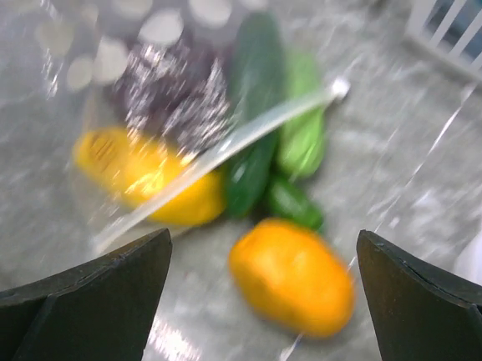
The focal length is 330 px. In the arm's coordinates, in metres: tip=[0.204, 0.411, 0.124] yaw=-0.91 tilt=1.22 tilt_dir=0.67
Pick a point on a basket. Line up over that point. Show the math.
Basket: pixel (481, 37)
Where the gripper would land: (268, 261)
Gap right in the picture ≈ 0.179 m
Gap up in the picture ≈ 0.193 m
Picture right, in the arm's axes = (cos(yaw), sin(yaw)) = (cos(-0.91), sin(-0.91)) = (0.614, -0.790)
Picture up, in the arm's axes = (-sin(yaw), cos(yaw)) = (0.790, 0.614)
Move = gap right · picture right + gap up · picture up = 0.179 · (0.614, -0.790) + 0.193 · (0.790, 0.614) = (0.262, -0.023) m
New position = tip + move = (0.204, 0.411) + (0.262, -0.023) = (0.466, 0.388) m
Length of the move = √(0.262² + (-0.023)²) = 0.263 m
Lined up to begin with (within 0.02 m)? 0.263 ≥ 0.02, so no
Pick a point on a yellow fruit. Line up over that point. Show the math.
Yellow fruit: pixel (286, 273)
Where the gripper would land: (268, 261)
Gap right in the picture ≈ 0.012 m
Gap up in the picture ≈ -0.008 m
Picture right, in the arm's axes = (cos(yaw), sin(yaw)) = (cos(-0.91), sin(-0.91)) = (0.614, -0.790)
Picture up, in the arm's axes = (-sin(yaw), cos(yaw)) = (0.790, 0.614)
Move = gap right · picture right + gap up · picture up = 0.012 · (0.614, -0.790) + (-0.008) · (0.790, 0.614) = (0.001, -0.014) m
New position = tip + move = (0.204, 0.411) + (0.001, -0.014) = (0.205, 0.397) m
Length of the move = √(0.001² + (-0.014)²) = 0.014 m
Lined up to begin with (within 0.02 m)? 0.014 < 0.02, so yes
